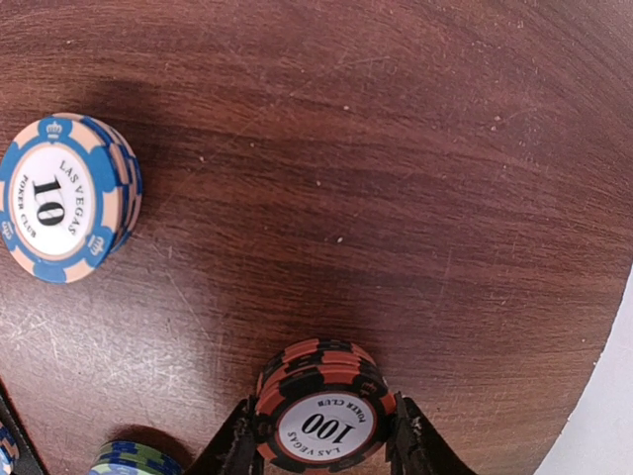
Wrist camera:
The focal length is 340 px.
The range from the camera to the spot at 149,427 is 0.09 meters.
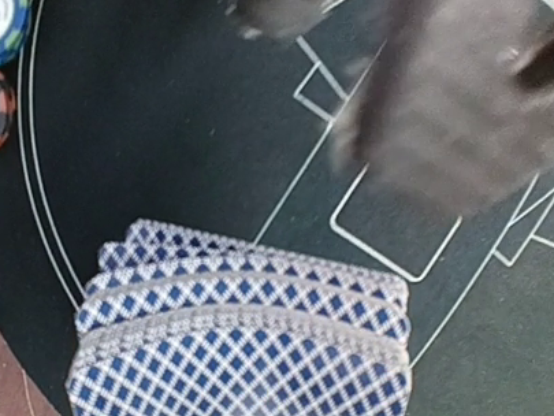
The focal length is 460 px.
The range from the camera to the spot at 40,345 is 0.19 meters.
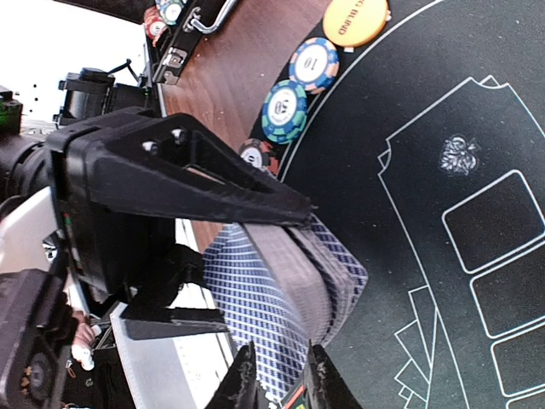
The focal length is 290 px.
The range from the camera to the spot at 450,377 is 0.11 meters.
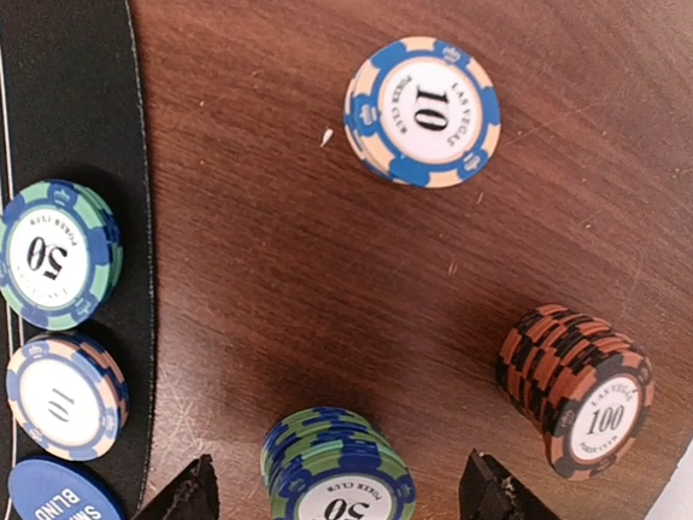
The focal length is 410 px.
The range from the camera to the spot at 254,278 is 0.11 meters.
